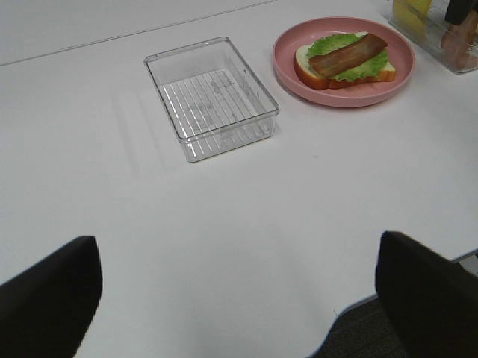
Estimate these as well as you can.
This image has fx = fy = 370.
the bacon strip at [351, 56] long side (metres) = 0.117
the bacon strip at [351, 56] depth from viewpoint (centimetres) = 54.4
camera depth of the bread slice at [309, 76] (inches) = 21.3
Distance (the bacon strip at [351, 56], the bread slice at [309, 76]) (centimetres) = 6.8
